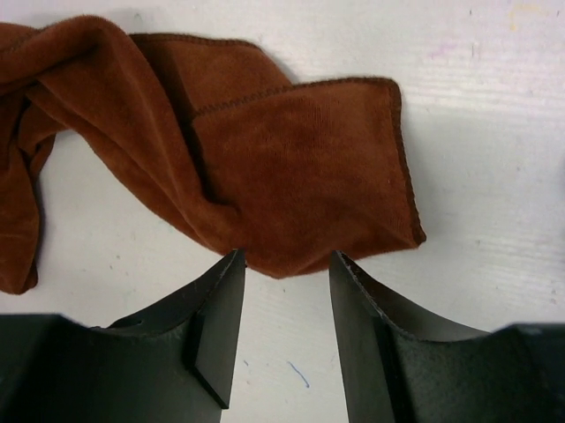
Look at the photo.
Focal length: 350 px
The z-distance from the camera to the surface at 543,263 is 17.7 cm.
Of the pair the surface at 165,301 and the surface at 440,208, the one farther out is the surface at 440,208.
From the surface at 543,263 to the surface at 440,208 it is 5.8 cm.
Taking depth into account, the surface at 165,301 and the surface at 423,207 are 15.0 cm apart.
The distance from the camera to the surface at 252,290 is 25.0 cm.
